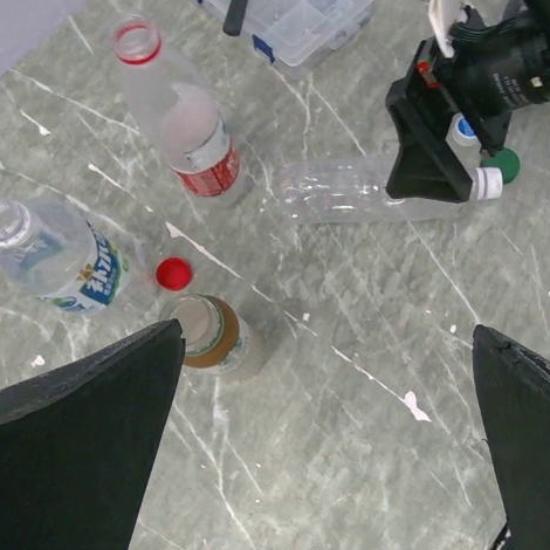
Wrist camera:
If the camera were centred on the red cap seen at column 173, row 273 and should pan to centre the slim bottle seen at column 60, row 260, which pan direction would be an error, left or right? right
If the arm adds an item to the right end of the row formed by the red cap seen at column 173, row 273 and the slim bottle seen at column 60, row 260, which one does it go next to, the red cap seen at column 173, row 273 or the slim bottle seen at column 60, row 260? the red cap
